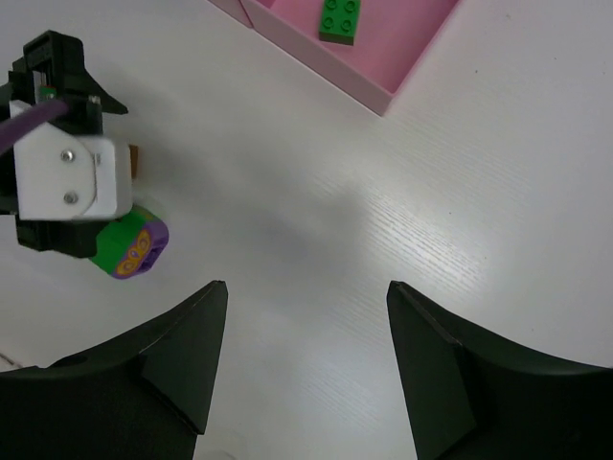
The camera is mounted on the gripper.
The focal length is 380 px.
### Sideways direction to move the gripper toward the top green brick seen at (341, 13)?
right

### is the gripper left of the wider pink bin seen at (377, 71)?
Yep

